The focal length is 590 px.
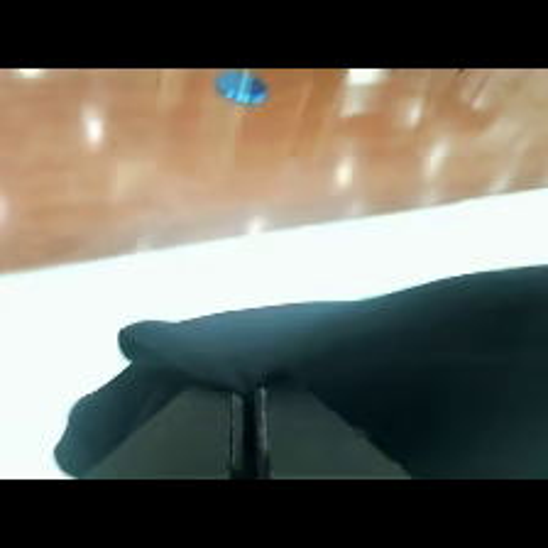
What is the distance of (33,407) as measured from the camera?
0.66m

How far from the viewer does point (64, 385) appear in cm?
68.8

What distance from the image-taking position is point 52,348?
0.72m

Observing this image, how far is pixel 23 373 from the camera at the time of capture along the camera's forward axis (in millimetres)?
687

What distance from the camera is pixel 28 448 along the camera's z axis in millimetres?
632
